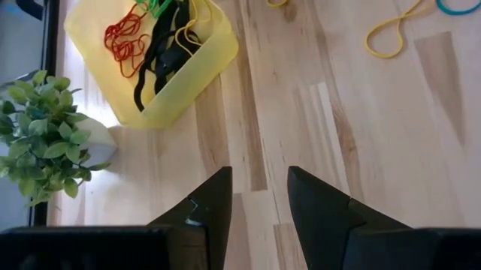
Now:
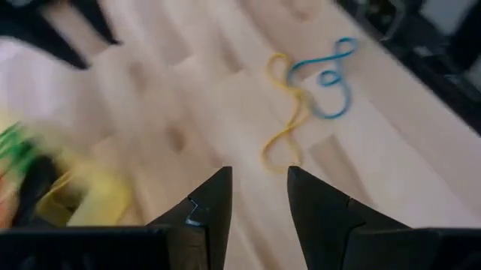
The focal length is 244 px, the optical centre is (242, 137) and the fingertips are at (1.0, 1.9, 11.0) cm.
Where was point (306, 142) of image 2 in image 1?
[415, 33]
